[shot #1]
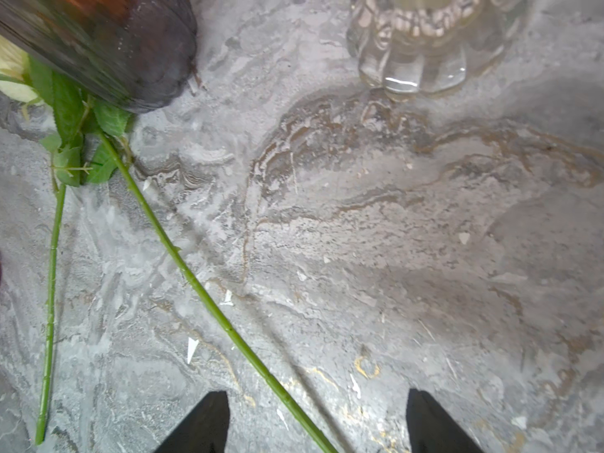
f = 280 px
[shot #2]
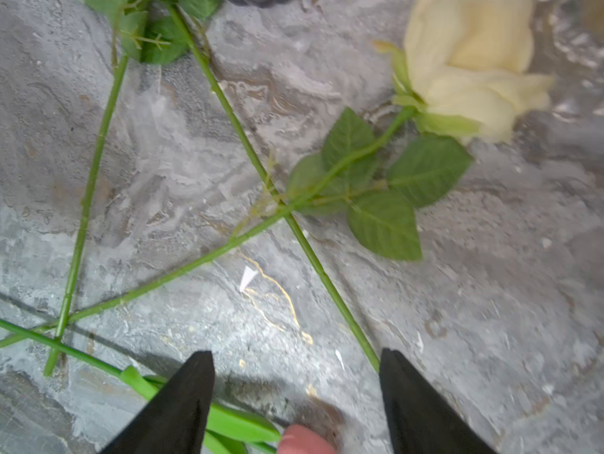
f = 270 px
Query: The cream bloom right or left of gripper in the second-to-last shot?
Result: left
